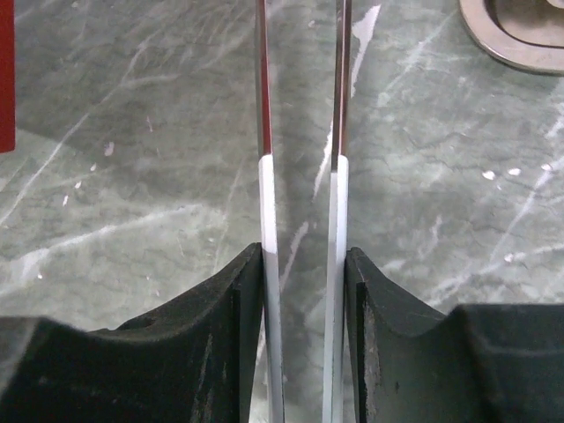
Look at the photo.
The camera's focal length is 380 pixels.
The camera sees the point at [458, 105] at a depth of 6.4 in.
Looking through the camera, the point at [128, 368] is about 2.0 in away.
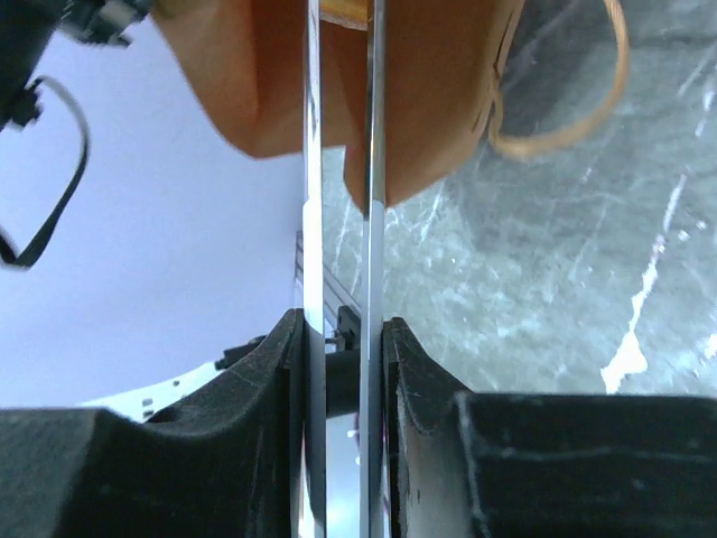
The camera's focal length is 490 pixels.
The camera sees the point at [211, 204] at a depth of 25.9 in.
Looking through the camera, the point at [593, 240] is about 9.7 in away.
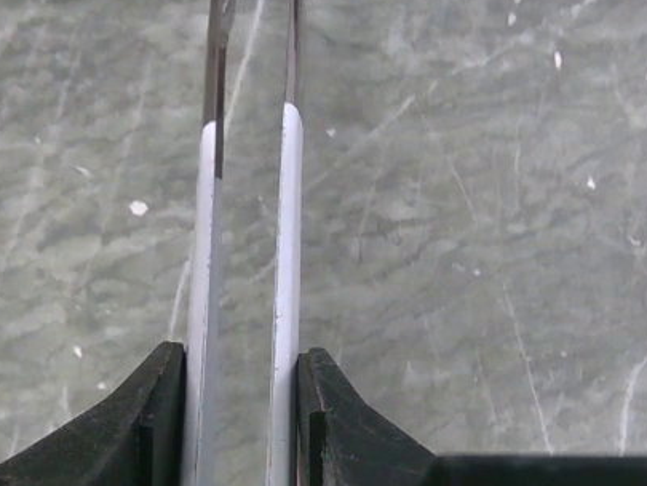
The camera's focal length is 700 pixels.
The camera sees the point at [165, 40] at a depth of 13.0 in.
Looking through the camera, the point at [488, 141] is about 13.9 in away.
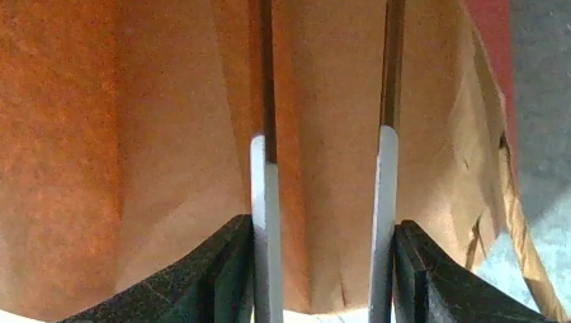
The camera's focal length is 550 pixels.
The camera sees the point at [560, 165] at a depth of 7.0 in.
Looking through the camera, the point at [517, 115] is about 7.6 in away.
